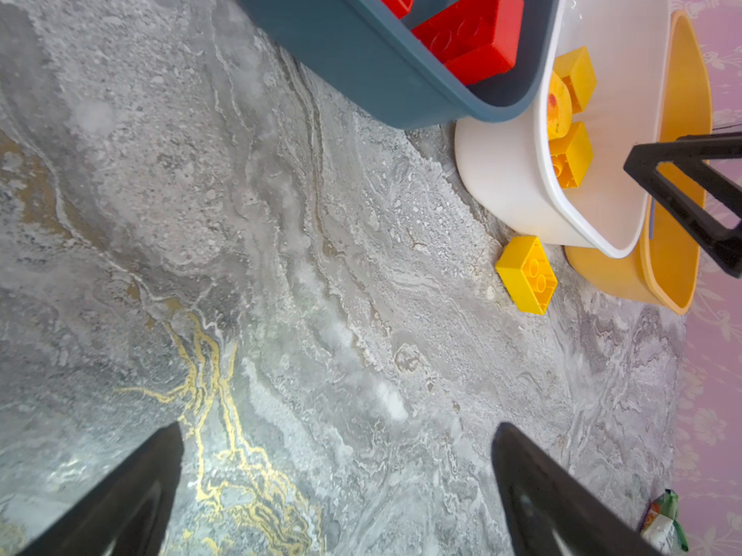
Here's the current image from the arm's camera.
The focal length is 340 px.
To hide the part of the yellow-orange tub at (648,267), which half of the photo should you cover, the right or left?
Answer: right
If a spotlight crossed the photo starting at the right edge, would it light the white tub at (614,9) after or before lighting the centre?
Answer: before
